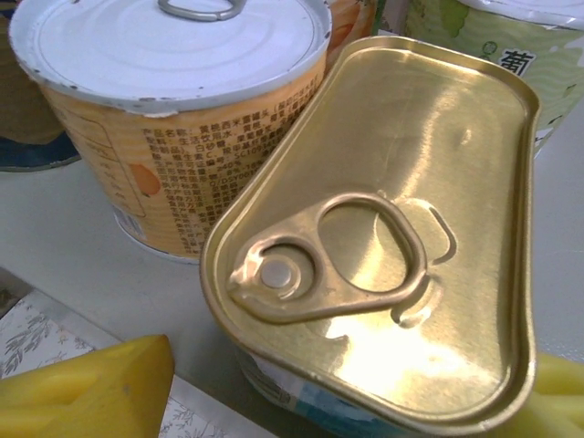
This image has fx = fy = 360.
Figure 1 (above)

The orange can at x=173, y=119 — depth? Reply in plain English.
The orange can at x=173, y=119 sits about 0.07 m away.
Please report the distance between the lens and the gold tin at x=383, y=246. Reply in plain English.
I'd say 0.07 m.
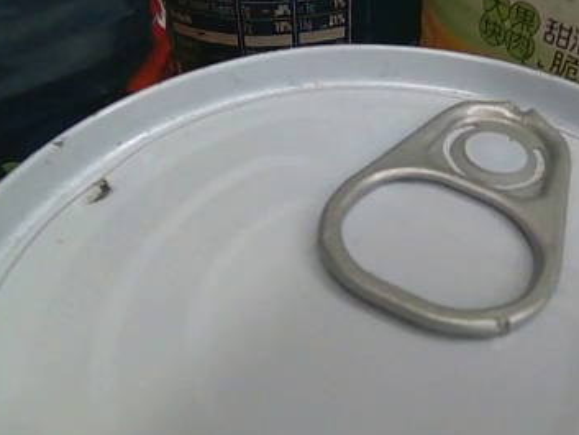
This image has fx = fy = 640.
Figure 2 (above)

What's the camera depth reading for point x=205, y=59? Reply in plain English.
Depth: 0.13 m.
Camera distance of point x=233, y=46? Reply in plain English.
The camera is 0.13 m from point x=233, y=46.
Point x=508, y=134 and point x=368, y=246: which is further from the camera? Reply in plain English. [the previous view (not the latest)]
It's point x=508, y=134.
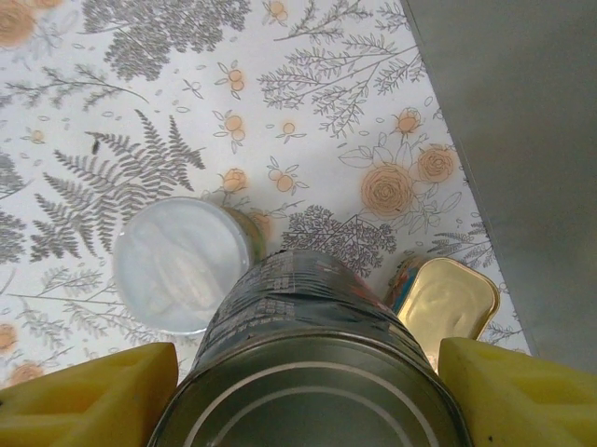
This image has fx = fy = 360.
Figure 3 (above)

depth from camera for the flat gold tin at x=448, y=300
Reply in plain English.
0.23 m, roughly.
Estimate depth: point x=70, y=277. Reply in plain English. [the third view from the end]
About 0.11 m from the camera.
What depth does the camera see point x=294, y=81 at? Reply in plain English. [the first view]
Close to 0.08 m.
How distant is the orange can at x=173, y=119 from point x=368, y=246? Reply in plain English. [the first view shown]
0.04 m or so.
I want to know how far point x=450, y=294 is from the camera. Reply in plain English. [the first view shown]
Somewhere near 0.06 m.
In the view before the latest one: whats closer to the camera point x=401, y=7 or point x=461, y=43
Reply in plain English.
That would be point x=461, y=43.
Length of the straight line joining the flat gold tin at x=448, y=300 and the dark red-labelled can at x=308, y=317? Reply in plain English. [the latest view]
Around 0.17 m, point to point.
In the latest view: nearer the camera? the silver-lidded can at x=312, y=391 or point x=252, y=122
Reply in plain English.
The silver-lidded can at x=312, y=391 sits closer.
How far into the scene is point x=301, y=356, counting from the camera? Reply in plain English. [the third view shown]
I'd estimate 0.08 m.
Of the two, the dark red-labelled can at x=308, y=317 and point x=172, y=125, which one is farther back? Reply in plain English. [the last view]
Point x=172, y=125.
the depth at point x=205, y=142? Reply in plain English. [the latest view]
It's about 0.28 m away.
